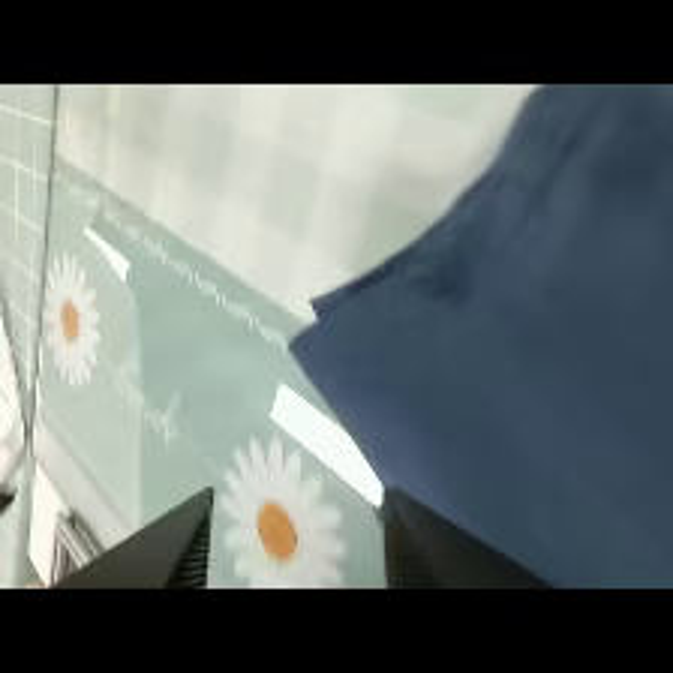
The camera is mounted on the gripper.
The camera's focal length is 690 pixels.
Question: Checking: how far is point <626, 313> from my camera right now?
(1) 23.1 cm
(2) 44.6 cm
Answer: (1) 23.1 cm

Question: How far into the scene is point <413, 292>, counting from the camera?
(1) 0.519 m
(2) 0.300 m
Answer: (2) 0.300 m

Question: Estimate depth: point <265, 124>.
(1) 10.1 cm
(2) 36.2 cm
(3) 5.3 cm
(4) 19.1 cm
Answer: (2) 36.2 cm

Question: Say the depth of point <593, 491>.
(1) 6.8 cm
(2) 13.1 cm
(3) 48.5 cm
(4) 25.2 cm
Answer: (4) 25.2 cm

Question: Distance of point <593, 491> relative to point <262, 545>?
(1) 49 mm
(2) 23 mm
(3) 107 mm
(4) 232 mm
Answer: (4) 232 mm

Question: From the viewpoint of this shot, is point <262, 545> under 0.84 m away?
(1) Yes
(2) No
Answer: (1) Yes

